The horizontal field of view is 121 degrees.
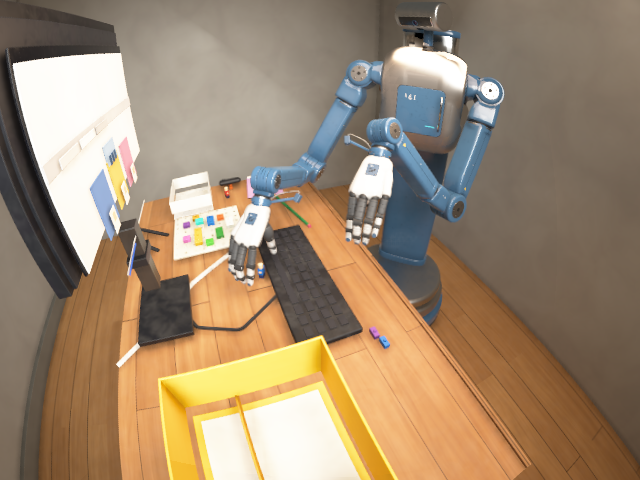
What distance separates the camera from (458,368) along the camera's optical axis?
0.701m

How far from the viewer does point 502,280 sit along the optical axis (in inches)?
70.84

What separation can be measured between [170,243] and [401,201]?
112.8 centimetres

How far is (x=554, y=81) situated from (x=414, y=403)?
5.312 ft

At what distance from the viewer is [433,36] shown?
3.282ft

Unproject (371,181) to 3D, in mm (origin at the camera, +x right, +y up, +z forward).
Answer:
(136, 155, 782)

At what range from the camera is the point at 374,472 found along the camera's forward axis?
0.437m

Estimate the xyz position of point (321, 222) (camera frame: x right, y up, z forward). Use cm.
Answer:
(0.6, 7.4, 127.6)

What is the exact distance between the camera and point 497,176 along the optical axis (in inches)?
65.48

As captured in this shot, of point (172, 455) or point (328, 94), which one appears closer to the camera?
point (172, 455)

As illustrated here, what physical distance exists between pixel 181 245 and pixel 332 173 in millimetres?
2158

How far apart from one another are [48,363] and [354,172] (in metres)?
3.231

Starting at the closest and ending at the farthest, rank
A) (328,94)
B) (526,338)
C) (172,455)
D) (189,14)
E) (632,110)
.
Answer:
1. (172,455)
2. (632,110)
3. (526,338)
4. (189,14)
5. (328,94)

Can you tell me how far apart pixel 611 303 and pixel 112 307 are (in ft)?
10.171

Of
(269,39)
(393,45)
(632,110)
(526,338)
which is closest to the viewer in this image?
(632,110)

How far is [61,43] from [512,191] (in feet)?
6.796

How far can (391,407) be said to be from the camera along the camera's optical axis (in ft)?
2.098

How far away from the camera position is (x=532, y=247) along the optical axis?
4.964 feet

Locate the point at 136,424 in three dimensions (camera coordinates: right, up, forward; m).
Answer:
(-0.464, -0.466, 0.565)

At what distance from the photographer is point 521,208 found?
5.051 feet

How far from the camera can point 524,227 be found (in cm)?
154.6

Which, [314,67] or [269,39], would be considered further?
[314,67]

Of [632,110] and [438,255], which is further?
[438,255]
